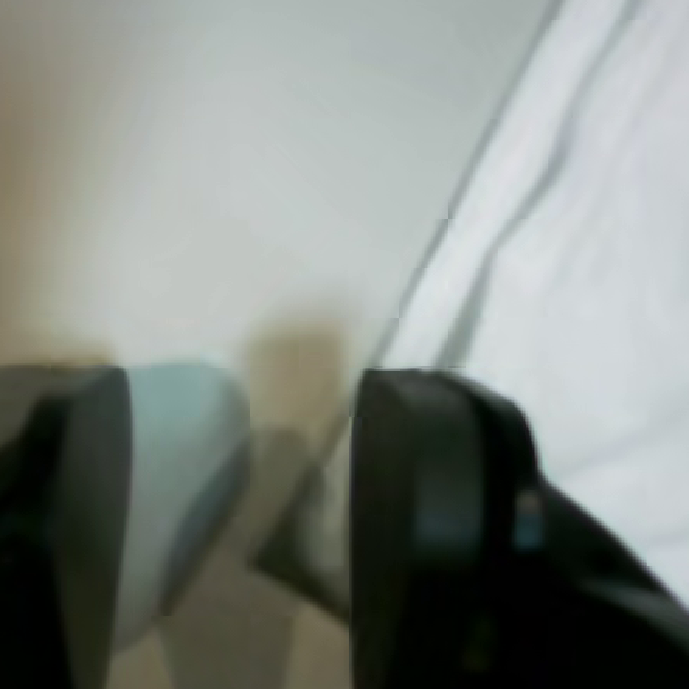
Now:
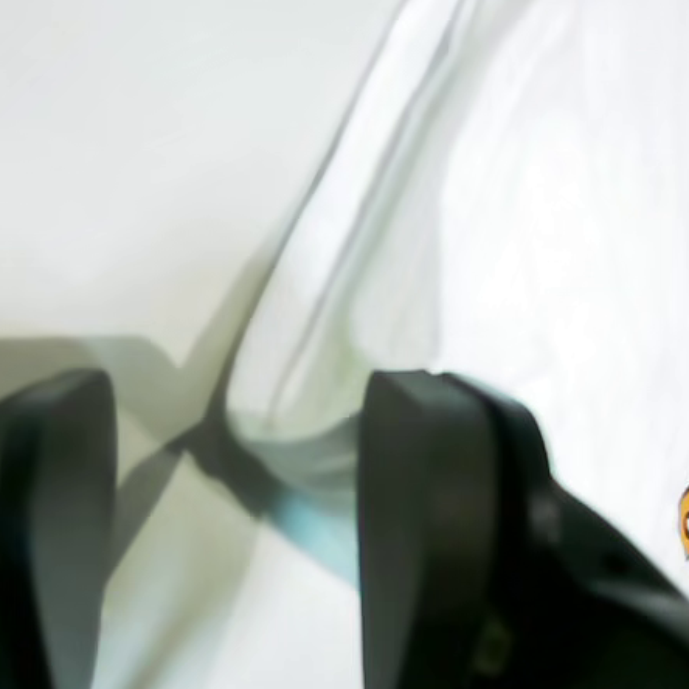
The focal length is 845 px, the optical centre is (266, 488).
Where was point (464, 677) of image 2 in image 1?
on the gripper
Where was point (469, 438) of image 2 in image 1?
on the gripper
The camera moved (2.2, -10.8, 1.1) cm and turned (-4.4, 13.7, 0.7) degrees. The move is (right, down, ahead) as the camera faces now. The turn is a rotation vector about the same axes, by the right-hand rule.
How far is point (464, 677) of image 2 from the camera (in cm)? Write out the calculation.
Same point in image 1: it moves with the camera, so can't triangulate
Depth by eye: about 8.9 cm
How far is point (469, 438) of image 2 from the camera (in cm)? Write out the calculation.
Same point in image 1: it moves with the camera, so can't triangulate
Depth by eye: about 8.7 cm
